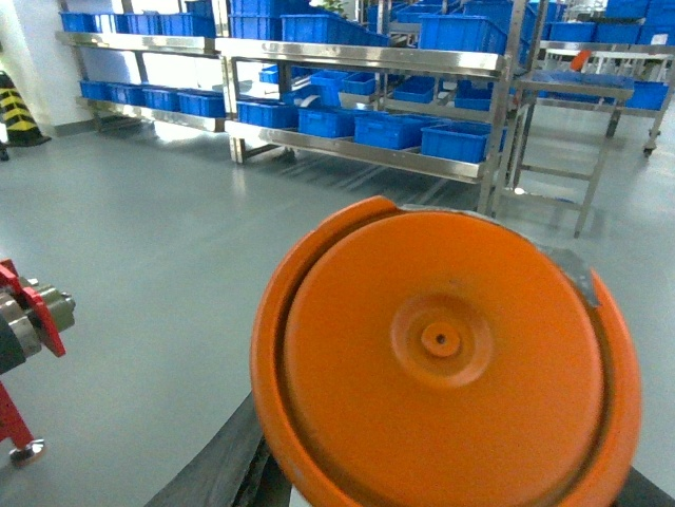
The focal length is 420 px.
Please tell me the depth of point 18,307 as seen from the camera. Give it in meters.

0.504 m

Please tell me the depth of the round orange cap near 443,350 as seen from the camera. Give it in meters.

0.071 m

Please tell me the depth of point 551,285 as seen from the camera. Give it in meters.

0.069 m

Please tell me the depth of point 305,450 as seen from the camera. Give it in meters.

0.066 m

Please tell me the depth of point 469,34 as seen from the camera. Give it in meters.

2.050 m

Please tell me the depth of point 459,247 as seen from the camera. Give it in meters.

0.070 m

